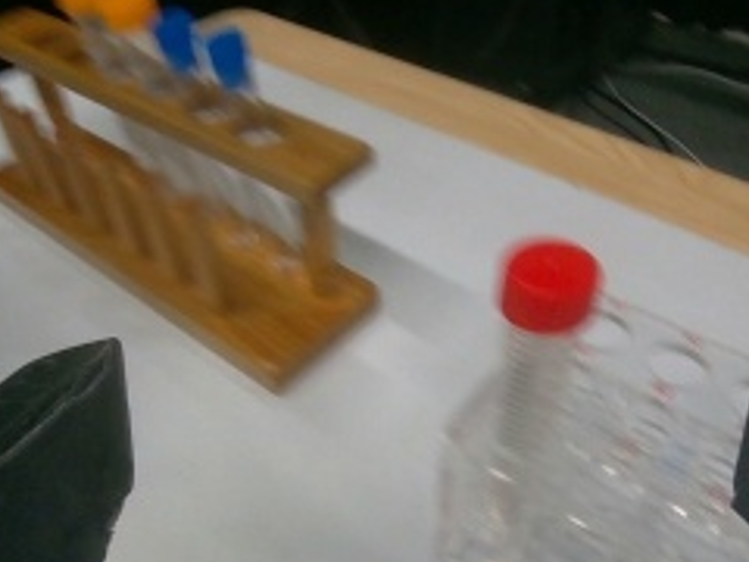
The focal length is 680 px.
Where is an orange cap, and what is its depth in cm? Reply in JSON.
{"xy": [73, 1], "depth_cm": 28.1}
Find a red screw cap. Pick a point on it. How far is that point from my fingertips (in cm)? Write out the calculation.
Where the fingertips would meet: pixel (417, 373), depth ≈ 11.2 cm
Red screw cap: pixel (550, 279), depth ≈ 13.9 cm
Forward = object depth - fingertip depth = 13.9 - 11.2 = 2.7 cm
Right of the fingertips ≈ 2.9 cm
Down from the fingertips ≈ -1.8 cm
Total distance = √(forward² + right² + down²) = √(2.7² + 2.9² + (-1.8)²) = 4.4 cm
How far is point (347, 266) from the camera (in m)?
0.340
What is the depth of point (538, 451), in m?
0.175
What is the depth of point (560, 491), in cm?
17.2
